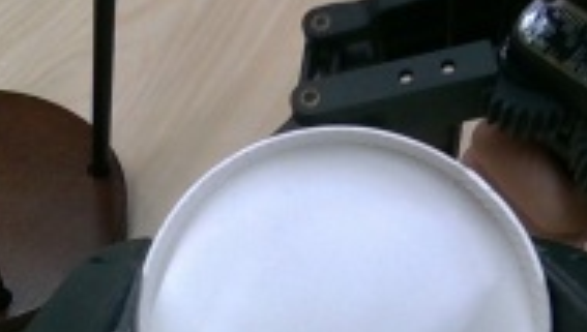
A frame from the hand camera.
(1) What depth would a depth sensor at the camera report for the upside-down paper cup located at [343, 324]? Reply in plain English.
Solution: Close to 8.4 cm.
(2) How far is the upside-down paper cup located at [343, 324] from the point at [299, 162]? Reply in plain English.
Solution: Somewhere around 2.2 cm.
(3) What's the depth of the point at [153, 7] in this frame? Reply in plain English.
Solution: Roughly 34.4 cm from the viewpoint.
(4) What distance is the point at [135, 153] from the camera at? Reply in plain English.
Solution: The camera is 28.0 cm from the point at [135, 153].
(5) Depth reading at the point at [147, 197]? Reply in plain English.
Solution: Somewhere near 26.6 cm.
